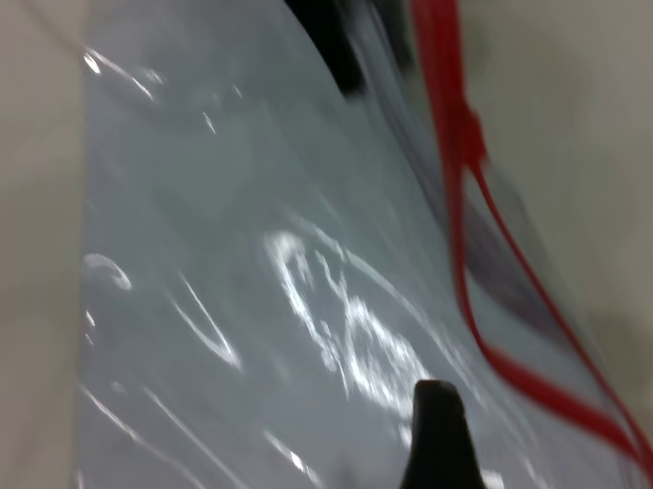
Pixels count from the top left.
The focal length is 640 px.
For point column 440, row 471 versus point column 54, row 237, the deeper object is point column 54, row 237.
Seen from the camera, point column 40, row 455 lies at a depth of 10.4 inches.
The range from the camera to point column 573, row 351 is 9.9 inches.
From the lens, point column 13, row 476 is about 10.4 inches away.
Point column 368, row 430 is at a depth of 10.0 inches.
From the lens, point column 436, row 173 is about 10.5 inches away.
